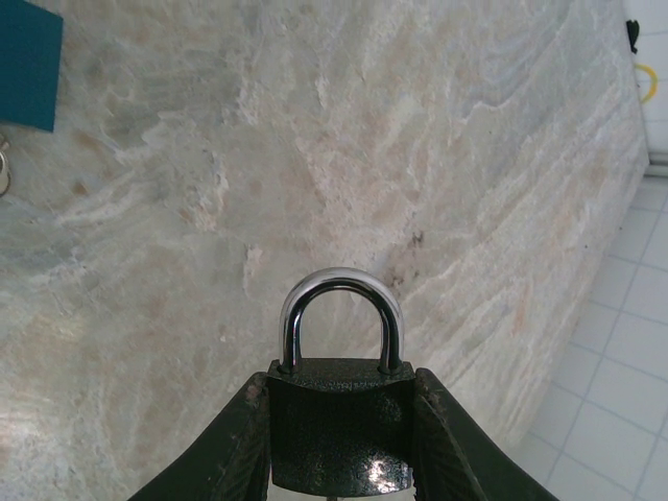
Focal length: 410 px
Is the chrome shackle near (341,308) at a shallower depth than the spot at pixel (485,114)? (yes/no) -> yes
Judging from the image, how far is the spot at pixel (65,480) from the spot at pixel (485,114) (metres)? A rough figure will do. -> The distance is about 0.32 metres.
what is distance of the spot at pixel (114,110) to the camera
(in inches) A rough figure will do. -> Around 6 inches.
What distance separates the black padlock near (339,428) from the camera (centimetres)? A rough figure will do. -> About 9 centimetres.
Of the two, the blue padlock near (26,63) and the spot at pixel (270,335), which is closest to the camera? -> Closer: the blue padlock near (26,63)
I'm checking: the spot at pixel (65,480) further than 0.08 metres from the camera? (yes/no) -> yes
